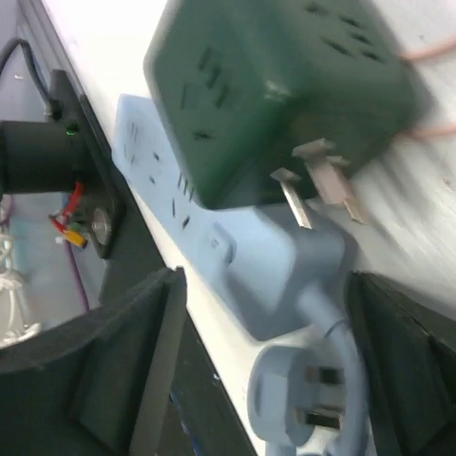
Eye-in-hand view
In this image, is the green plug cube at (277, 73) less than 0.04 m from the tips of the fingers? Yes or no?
No
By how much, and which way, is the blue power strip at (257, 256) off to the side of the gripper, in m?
0.003 m to the left
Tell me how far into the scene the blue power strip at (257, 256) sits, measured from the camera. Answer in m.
0.137 m
